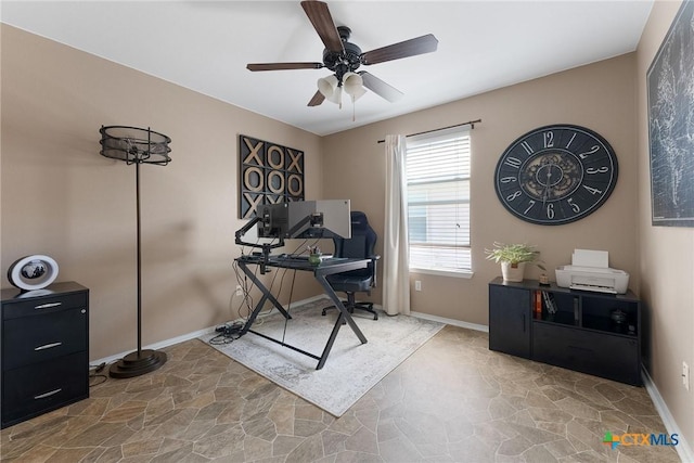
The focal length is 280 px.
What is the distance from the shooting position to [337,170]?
4.25 m

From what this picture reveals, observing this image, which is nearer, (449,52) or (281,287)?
(449,52)

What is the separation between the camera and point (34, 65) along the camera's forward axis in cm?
204

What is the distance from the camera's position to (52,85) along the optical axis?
6.95 feet

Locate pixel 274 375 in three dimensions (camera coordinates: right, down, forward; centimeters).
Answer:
(-55, 111, 216)

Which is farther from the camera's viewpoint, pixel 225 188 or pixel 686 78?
pixel 225 188

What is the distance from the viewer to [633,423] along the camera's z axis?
1.60 metres

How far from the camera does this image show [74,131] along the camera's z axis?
2.21 m

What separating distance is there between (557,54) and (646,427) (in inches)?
106

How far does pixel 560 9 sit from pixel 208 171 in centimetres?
324

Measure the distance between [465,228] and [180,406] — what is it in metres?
3.02

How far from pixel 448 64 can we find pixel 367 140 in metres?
1.58

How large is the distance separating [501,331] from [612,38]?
8.09ft

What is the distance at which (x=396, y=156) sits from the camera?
351 cm

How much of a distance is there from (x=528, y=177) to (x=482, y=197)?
464 mm

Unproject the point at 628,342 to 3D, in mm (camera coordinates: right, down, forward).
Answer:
(1984, 780, 1981)

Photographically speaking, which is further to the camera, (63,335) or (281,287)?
(281,287)

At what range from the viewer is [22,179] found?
200 centimetres

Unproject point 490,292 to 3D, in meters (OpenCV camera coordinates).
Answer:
(1.32, 0.56, 2.57)

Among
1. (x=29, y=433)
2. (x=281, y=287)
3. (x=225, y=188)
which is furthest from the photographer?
(x=281, y=287)

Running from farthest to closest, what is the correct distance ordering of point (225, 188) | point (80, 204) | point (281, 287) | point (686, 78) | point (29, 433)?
1. point (281, 287)
2. point (225, 188)
3. point (80, 204)
4. point (29, 433)
5. point (686, 78)

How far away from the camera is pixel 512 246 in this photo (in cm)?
268

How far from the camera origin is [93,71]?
230 cm
